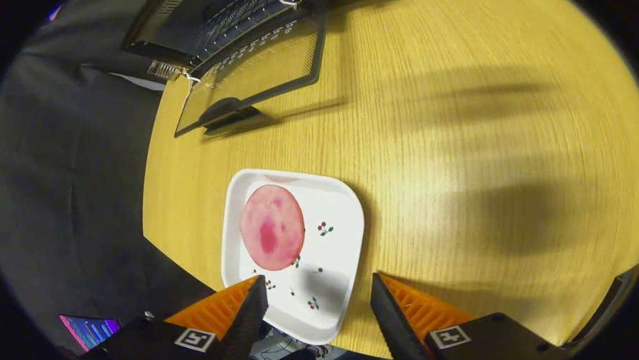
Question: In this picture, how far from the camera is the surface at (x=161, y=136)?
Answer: I'd estimate 500 millimetres.

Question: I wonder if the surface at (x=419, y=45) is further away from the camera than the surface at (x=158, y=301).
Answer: no

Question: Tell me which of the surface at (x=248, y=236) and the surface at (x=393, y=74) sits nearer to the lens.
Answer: I'd say the surface at (x=393, y=74).

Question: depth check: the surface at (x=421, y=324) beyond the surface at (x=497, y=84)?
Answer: no

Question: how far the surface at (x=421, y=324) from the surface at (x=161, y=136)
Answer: Approximately 657 millimetres.

